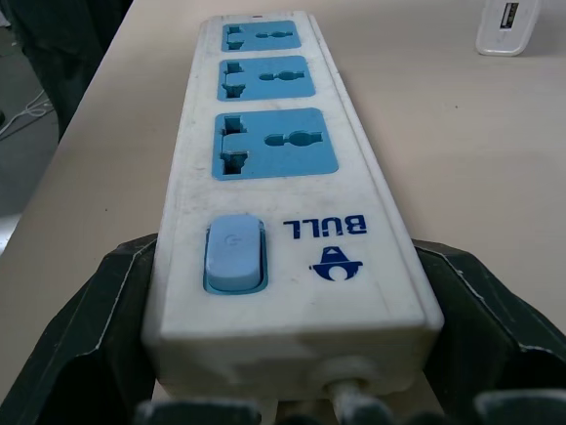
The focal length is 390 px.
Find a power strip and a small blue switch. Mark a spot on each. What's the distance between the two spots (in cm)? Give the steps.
Power strip: pixel (289, 289), depth: about 6.9 cm
Small blue switch: pixel (232, 265), depth: about 7.0 cm
Difference in the image plane: about 1.1 cm
Depth difference = 7.0 - 6.9 = 0.1 cm
Distance = sqrt(difference in the image plane^2 + depth difference^2) = sqrt(1.1^2 + 0.1^2) = 1.1 cm
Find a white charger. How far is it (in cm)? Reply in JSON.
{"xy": [510, 13], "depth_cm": 17.7}
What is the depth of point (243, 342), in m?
0.065
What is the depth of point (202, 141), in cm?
10.6
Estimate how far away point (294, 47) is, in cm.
14.9
